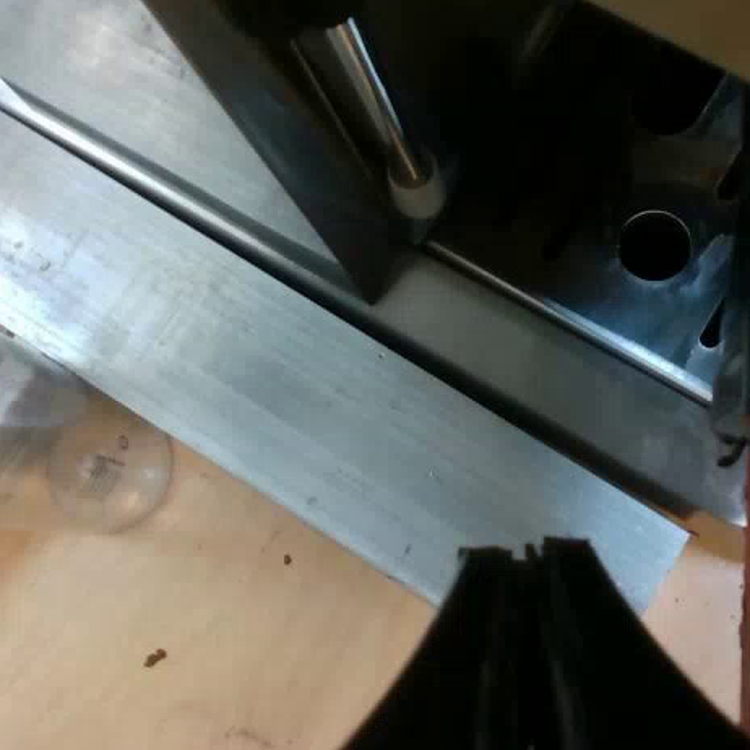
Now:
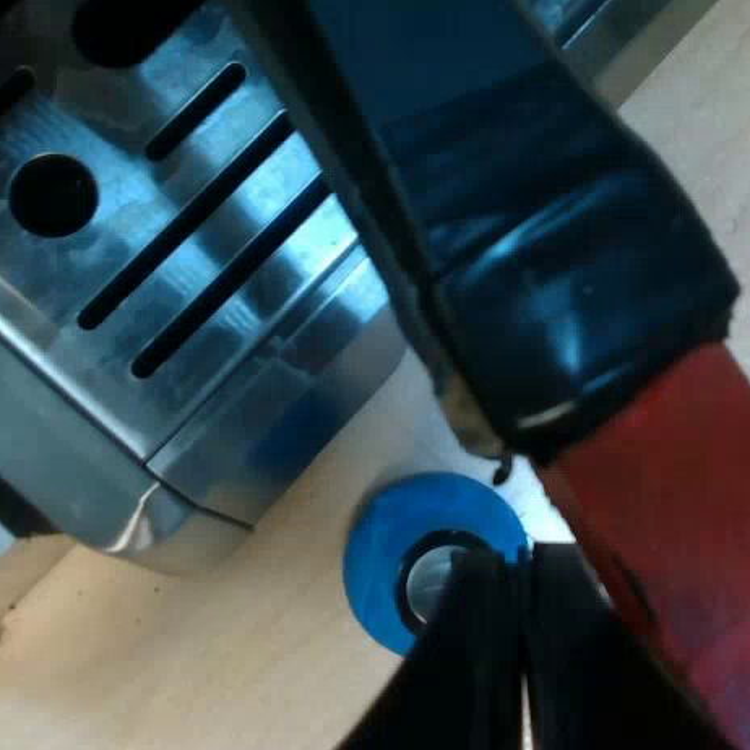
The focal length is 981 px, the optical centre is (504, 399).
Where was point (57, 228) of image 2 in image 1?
[662, 272]
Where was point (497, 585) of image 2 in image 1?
on the gripper
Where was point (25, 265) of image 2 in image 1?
[649, 305]
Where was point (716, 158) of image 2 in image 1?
out of view
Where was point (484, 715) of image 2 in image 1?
on the gripper
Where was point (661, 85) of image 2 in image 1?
out of view
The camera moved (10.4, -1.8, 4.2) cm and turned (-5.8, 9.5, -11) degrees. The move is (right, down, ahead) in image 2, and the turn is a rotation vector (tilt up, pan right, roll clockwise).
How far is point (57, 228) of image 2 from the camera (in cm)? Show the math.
Match in image 1: (662, 272)
Lens distortion: small
Corrected for the turn = (662, 272) rotated by (5.8, -9.5, 11) degrees = (531, 190)
Parallax in x = 531 - 57 = 474 px
Pixels from centre = 531 - 504 = 27 px
Depth = (focal length × move right - pixels from centre × move ahead) / parallax = (981 × 10.4 - 27 × 4.2) / 474 = (10202.4 - 113.4) / 474 = 10089 / 474 = 21.3 cm
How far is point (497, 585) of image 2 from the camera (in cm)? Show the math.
Match in image 1: it moves with the camera, so can't triangulate
Estimated depth ≈ 10.3 cm
